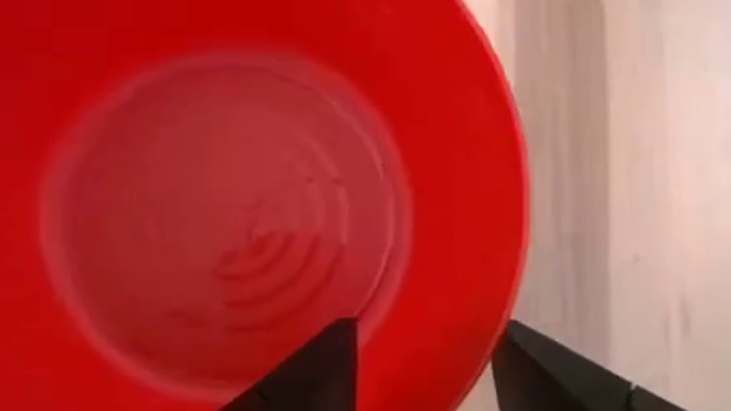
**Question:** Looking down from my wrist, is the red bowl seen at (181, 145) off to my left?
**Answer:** Yes

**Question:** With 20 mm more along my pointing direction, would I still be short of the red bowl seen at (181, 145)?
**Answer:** Yes

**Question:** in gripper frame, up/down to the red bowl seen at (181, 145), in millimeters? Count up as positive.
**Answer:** 36

